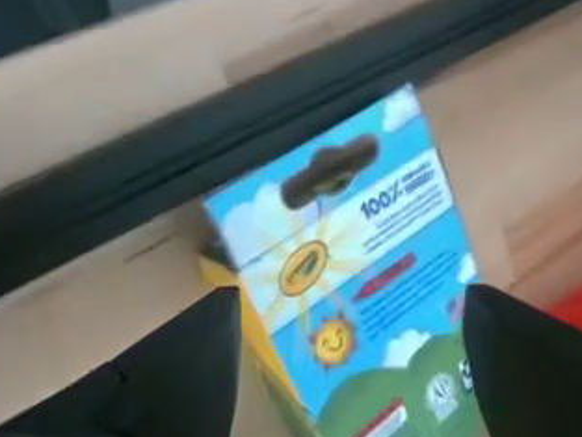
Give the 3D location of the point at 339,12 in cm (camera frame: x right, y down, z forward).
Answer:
(1.4, -6.0, 17.3)

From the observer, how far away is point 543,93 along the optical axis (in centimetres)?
23.4

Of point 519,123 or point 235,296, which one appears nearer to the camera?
point 235,296

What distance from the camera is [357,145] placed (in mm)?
165

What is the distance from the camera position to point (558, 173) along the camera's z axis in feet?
0.797

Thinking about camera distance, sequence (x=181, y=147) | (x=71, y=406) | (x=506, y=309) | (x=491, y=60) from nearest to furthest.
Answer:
(x=71, y=406) → (x=506, y=309) → (x=181, y=147) → (x=491, y=60)

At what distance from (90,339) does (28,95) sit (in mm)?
64

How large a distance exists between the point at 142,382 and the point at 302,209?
93 mm

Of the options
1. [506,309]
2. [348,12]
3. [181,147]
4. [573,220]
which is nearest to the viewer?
[506,309]

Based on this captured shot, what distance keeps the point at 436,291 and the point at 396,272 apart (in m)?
0.016

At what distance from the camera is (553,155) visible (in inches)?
9.45

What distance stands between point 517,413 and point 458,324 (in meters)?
0.099

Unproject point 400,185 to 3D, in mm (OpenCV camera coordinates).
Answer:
(31, -10, 172)

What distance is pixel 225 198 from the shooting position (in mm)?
149

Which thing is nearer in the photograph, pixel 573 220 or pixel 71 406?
pixel 71 406

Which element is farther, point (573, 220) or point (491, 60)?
point (573, 220)

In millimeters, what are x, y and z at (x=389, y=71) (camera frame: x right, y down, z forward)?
(30, -45, 182)

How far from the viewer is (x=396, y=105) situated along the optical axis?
0.171 meters

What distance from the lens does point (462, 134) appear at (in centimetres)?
21.5

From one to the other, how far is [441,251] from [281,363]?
5.9cm

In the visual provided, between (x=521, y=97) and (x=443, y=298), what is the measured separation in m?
0.096

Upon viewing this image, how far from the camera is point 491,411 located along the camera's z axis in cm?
9.5

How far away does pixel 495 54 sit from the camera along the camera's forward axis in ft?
0.721
